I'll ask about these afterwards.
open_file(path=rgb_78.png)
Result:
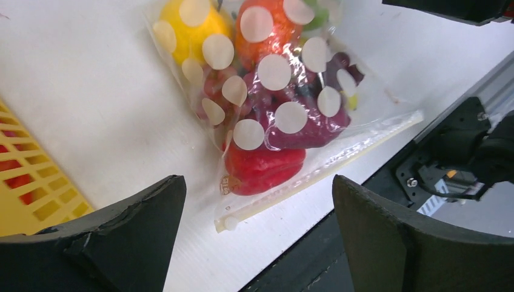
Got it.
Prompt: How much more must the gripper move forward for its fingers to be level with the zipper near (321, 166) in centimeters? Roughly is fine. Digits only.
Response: 9

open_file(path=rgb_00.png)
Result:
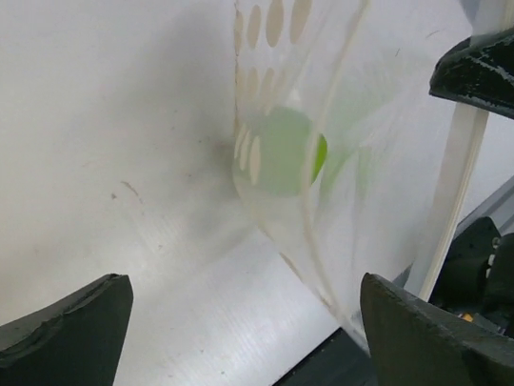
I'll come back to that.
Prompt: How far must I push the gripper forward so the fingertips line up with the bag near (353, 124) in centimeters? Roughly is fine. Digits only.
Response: 30

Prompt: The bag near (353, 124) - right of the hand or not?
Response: Yes.

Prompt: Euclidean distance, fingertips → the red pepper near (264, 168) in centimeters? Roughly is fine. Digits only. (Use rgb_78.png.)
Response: 10

